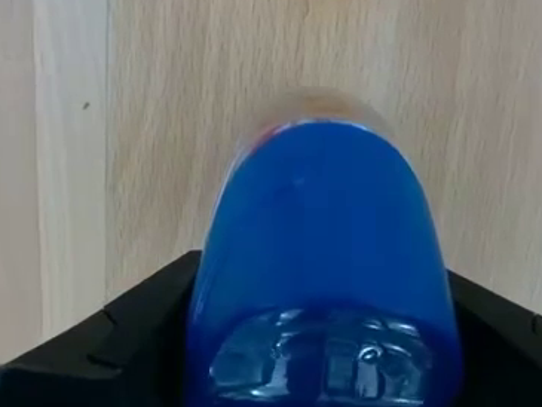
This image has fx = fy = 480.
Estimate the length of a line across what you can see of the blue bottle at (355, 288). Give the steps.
Physical span ≈ 3.9 cm
Endpoints: (195, 288), (449, 288)
Span in pixels = 449 - 195 = 254 px
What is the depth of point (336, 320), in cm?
6.5
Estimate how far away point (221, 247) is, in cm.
7.7
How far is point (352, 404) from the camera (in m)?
0.07
